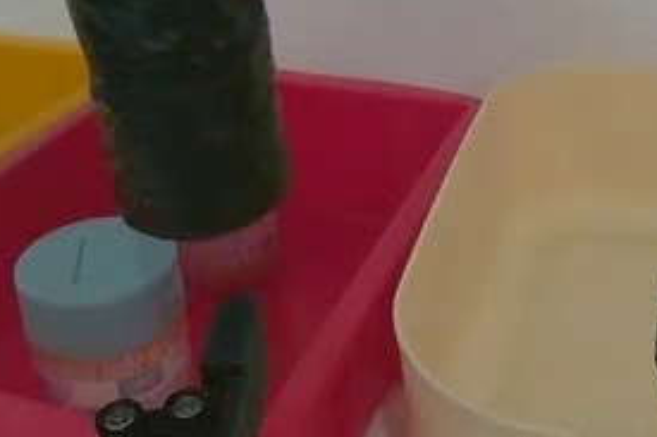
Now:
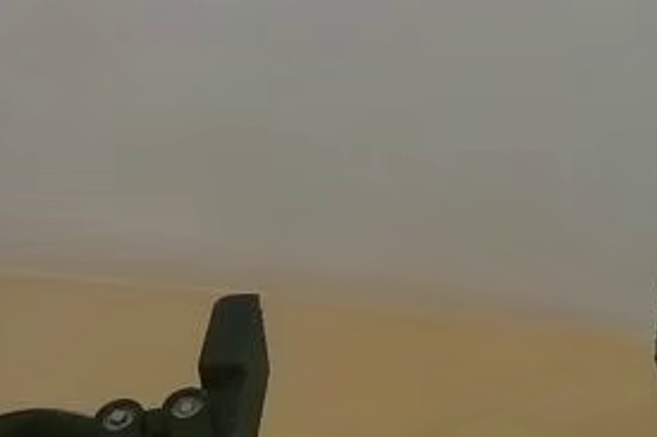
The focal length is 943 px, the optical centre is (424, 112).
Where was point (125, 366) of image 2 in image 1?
out of view
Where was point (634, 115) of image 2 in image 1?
out of view
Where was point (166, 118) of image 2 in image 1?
out of view
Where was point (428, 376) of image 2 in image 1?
out of view
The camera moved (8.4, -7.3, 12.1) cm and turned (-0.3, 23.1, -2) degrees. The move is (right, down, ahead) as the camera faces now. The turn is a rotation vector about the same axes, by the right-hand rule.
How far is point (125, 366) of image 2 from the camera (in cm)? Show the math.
In image 1: out of view, so can't triangulate
Depth by eye ≈ 35.3 cm
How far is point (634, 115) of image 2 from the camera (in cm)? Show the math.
In image 1: out of view, so can't triangulate
Depth by eye ≈ 35.3 cm
